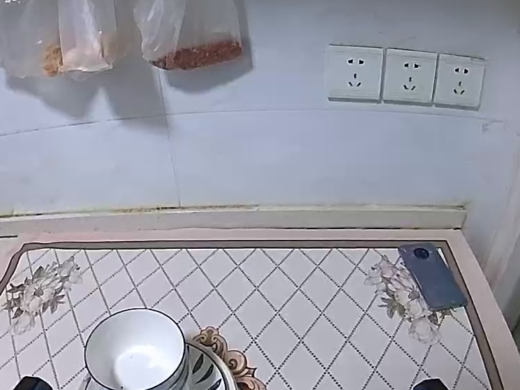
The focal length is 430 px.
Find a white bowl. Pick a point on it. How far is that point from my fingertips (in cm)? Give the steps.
Where the fingertips would meet: at (233, 375), depth ≈ 12.9 cm
White bowl: at (137, 349), depth ≈ 51.8 cm
Ahead = object depth - fingertip depth = 51.8 - 12.9 = 38.9 cm
Right of the fingertips ≈ -11.5 cm
Down from the fingertips ≈ 8.0 cm
Total distance = √(ahead² + right² + down²) = √(38.9² + (-11.5)² + 8.0²) = 41.3 cm
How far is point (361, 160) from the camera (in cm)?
71.9
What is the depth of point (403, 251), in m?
0.735
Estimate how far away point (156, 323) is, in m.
0.503
